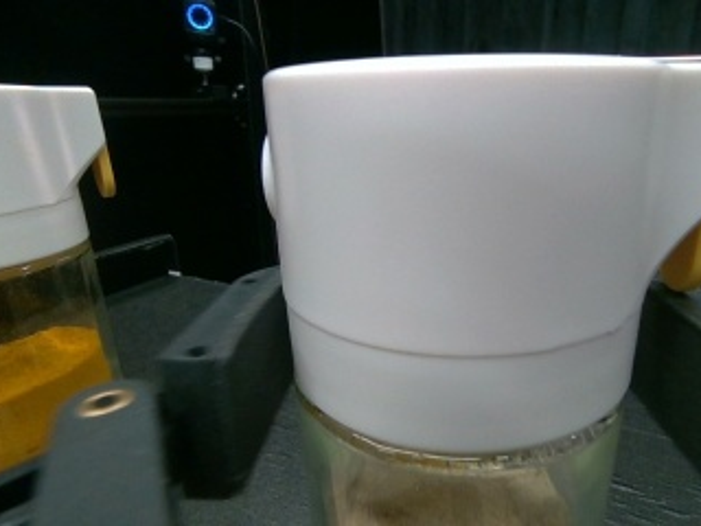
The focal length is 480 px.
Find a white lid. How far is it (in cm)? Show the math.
Position in the image: (27, 130)
Endpoints: (28, 86), (28, 259)
Apparent size = 259 - 86 = 173 px
Actual size ≈ 4.6 cm
Distance from the camera = focal length · actual size / apparent size = 480 · 4.6 / 173 = 12.8 cm
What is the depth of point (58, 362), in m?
0.142
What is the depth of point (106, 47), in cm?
92.0
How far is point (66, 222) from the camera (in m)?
0.138
